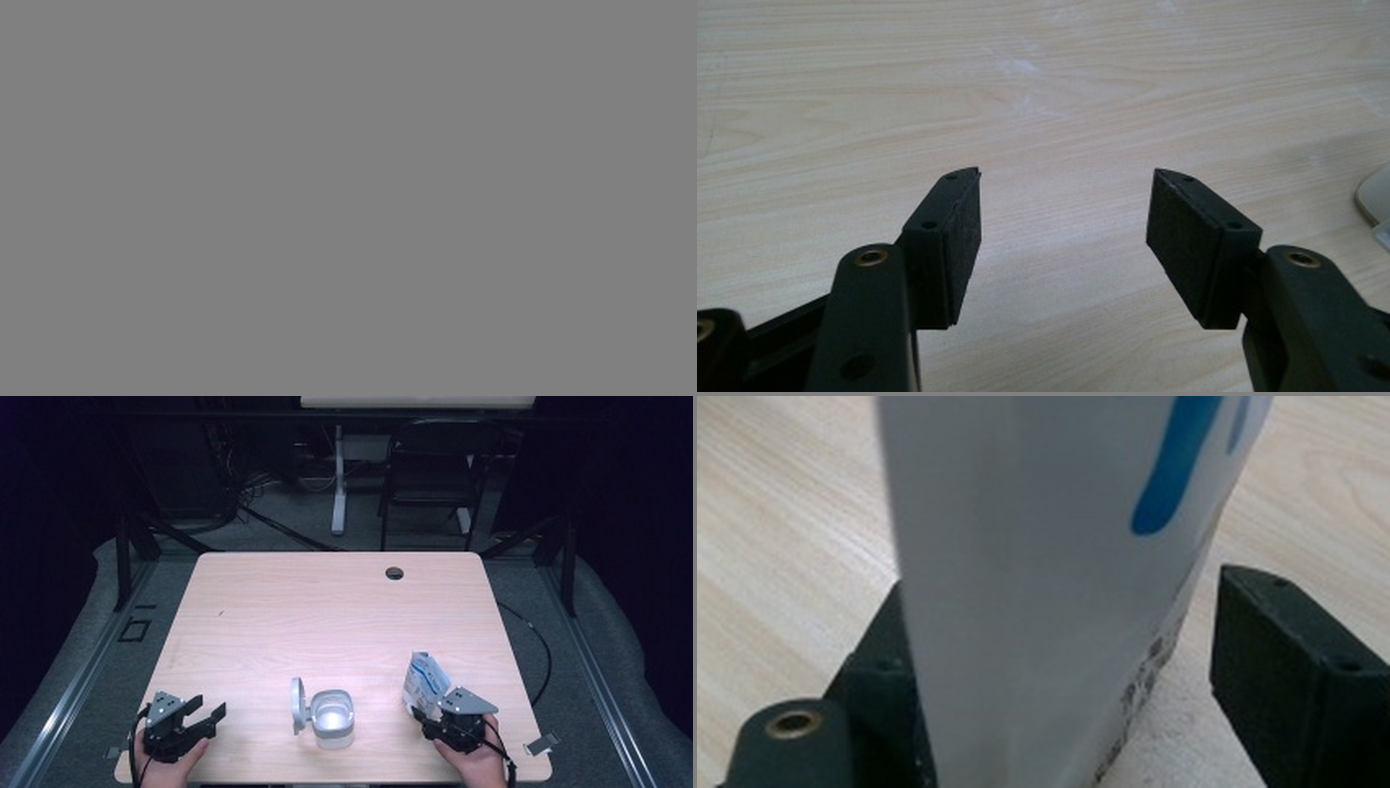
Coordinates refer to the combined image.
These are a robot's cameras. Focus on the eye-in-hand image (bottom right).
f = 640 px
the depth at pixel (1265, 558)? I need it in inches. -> 7.0 in
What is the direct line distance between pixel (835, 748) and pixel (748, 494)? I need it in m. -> 0.140 m
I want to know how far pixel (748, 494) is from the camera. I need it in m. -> 0.179 m
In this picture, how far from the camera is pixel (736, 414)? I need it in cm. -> 19.8 cm
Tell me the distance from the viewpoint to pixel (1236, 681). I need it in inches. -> 3.8 in
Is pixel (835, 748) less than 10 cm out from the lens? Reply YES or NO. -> YES
